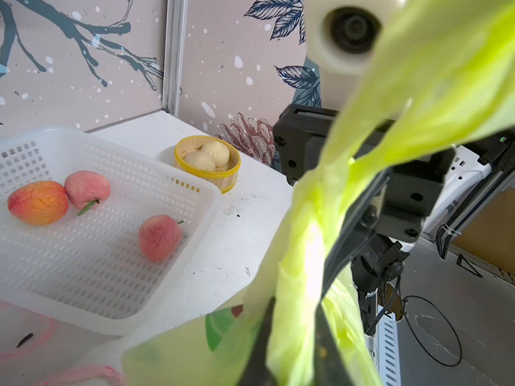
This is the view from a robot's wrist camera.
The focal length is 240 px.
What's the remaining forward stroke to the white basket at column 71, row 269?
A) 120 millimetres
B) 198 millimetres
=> B) 198 millimetres
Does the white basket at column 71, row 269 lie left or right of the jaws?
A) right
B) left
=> B) left
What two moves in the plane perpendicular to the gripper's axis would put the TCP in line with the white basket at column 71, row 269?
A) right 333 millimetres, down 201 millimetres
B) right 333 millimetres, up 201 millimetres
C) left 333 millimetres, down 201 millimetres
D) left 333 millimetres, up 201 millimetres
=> C) left 333 millimetres, down 201 millimetres
